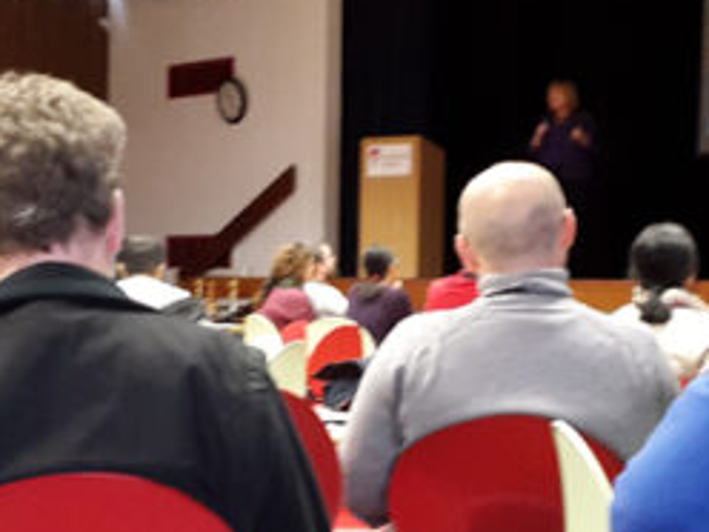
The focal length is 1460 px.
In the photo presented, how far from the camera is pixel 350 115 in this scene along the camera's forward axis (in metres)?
12.4

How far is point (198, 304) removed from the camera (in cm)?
345

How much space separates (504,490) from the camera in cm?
256

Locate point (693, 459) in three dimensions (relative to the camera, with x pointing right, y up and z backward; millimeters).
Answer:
(291, -166, -1250)

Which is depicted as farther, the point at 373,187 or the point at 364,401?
the point at 373,187

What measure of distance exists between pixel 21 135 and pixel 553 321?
137 centimetres

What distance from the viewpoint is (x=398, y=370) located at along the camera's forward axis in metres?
2.84

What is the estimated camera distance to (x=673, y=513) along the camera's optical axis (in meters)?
1.26

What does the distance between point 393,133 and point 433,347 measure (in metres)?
9.26

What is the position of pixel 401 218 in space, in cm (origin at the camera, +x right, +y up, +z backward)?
(36, 36, -1125)

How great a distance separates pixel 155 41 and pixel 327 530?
42.1 ft

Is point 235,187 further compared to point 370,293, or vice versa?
point 235,187

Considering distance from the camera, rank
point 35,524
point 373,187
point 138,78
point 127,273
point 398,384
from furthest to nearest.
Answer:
point 138,78, point 373,187, point 127,273, point 398,384, point 35,524

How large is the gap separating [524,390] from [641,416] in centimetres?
23

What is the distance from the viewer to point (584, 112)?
10.6 meters

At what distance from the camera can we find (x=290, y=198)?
496 inches

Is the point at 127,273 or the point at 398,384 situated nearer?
the point at 398,384

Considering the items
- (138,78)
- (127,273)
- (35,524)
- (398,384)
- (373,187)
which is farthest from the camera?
(138,78)

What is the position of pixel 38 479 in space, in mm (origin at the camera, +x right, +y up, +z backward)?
(-312, -211, -1431)

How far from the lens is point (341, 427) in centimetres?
338

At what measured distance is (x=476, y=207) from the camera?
2.98 metres

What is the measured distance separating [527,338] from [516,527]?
15.3 inches

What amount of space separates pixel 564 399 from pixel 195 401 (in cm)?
127
